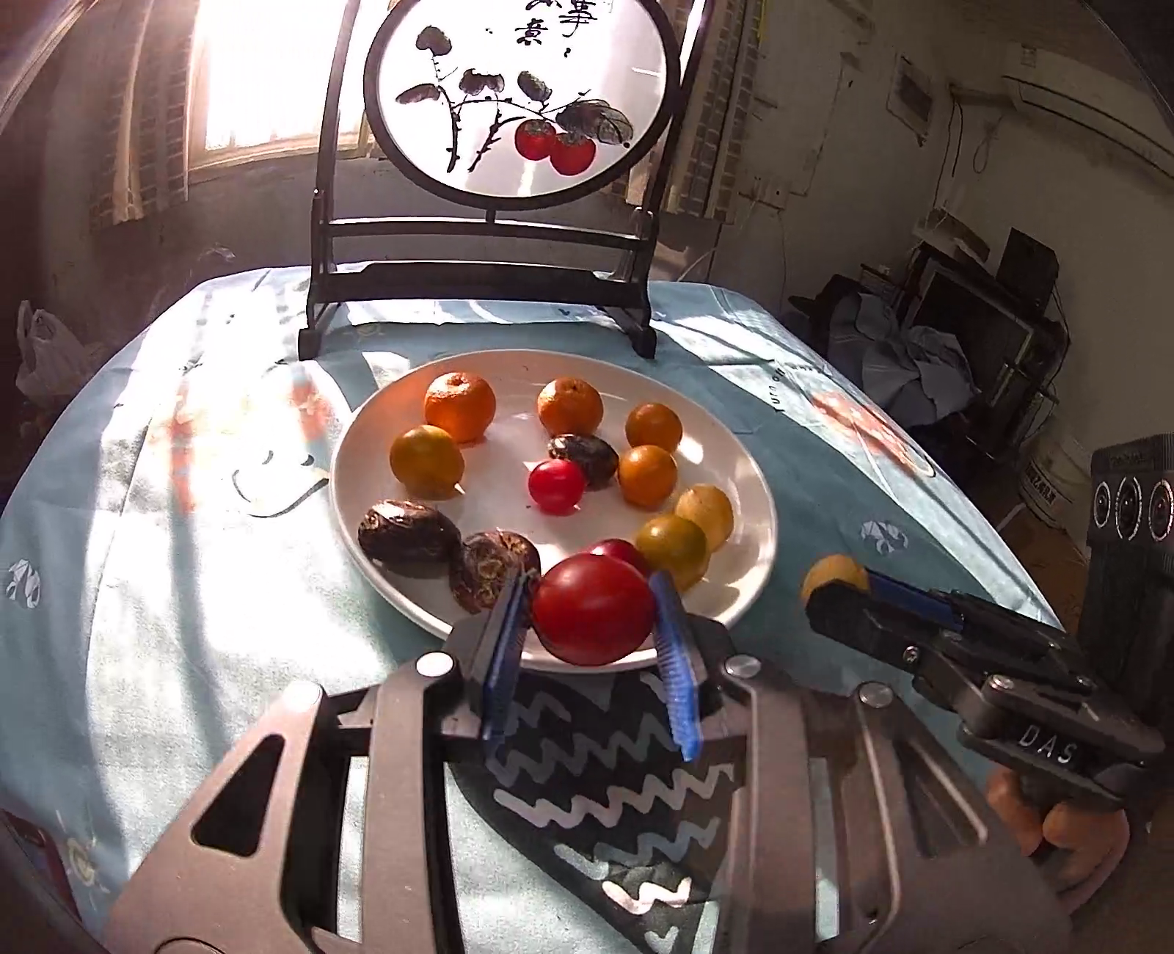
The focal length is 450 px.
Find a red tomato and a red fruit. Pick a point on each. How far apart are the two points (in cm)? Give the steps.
Red tomato: pixel (593, 610), depth ≈ 10.3 cm
Red fruit: pixel (572, 153), depth ≈ 36.3 cm
Gap in the image plane ≈ 33.8 cm
Depth gap = 36.3 - 10.3 = 26.0 cm
Straight-line distance = √(gap in the image plane² + depth gap²) = √(33.8² + 26.0²) = 42.6 cm
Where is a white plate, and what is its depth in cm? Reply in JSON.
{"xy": [495, 501], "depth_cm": 25.7}
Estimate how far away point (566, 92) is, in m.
0.32
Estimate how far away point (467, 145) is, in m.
0.35
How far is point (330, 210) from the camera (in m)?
0.34
